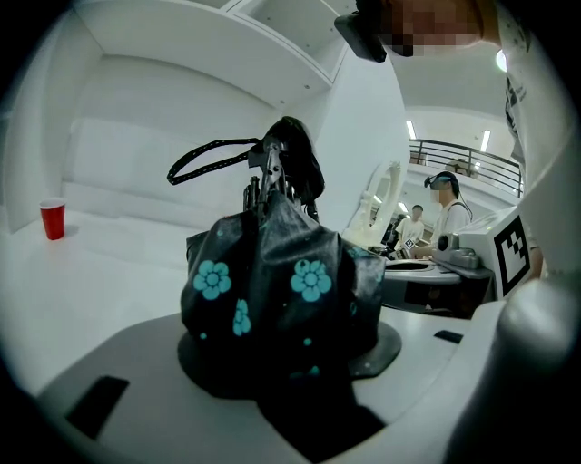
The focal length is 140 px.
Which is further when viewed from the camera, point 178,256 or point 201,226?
point 201,226

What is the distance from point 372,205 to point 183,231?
1.177m

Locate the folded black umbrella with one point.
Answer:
(272, 289)

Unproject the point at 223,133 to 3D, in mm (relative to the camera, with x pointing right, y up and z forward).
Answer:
(-223, 340, 387)

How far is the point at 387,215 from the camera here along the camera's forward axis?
124.3 centimetres

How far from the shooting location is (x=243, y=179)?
483 millimetres

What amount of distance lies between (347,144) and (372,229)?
27.69 inches

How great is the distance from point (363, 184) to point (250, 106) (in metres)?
0.859

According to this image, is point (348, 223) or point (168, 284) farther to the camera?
point (348, 223)

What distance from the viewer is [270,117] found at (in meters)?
0.438

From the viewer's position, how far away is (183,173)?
367 mm

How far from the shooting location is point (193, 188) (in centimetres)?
40.4

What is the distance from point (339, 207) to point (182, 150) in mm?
846

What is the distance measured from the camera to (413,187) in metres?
3.168

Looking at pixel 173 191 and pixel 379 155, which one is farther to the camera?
pixel 379 155

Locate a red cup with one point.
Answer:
(54,217)

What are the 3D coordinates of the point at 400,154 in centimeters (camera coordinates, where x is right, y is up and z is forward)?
(115.9, 80.0, 106.7)

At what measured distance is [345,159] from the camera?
0.698 metres

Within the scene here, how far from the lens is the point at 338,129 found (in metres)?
0.585
